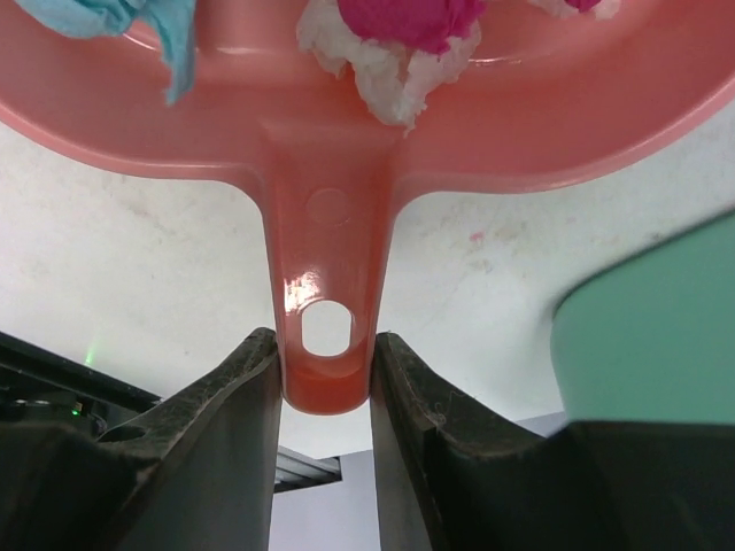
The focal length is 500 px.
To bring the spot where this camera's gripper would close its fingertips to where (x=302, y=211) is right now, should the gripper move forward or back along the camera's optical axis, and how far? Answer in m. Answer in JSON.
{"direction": "back", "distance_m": 0.044}

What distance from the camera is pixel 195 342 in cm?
25.0

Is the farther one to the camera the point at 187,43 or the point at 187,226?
the point at 187,226

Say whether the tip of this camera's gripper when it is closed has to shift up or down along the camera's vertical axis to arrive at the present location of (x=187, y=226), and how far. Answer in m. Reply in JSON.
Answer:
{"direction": "up", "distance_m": 0.036}

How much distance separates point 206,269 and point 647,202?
0.170m

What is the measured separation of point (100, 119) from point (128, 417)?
0.271 metres

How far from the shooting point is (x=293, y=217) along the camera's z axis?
0.105 meters

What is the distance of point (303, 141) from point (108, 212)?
100 mm

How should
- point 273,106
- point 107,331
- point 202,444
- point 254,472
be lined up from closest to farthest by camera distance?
point 202,444, point 254,472, point 273,106, point 107,331

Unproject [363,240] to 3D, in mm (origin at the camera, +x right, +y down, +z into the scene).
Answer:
(-1, -8, 110)

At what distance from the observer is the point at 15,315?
212 mm

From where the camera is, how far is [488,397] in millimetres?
357

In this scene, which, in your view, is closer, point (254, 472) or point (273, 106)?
point (254, 472)

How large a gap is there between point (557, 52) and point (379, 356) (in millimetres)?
78

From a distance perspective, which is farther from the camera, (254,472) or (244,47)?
(244,47)

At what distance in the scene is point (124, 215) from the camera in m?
0.167

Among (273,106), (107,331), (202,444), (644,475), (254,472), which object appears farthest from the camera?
(107,331)

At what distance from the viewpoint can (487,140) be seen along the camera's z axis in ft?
0.341

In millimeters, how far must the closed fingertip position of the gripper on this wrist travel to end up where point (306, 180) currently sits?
60

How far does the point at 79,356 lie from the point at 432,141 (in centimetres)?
23.2

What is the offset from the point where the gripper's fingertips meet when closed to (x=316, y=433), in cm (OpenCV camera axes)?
(-2.8, 10.8, 24.6)

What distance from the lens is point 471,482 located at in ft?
0.154

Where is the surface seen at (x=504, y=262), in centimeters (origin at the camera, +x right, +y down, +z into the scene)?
(5.8, -0.6, 21.4)

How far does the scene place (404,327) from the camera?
0.840ft

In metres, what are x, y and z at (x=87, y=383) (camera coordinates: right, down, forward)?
(-0.160, 0.062, 0.274)

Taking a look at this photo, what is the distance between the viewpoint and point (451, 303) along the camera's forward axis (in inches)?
9.47

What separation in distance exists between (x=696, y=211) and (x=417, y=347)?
0.463ft
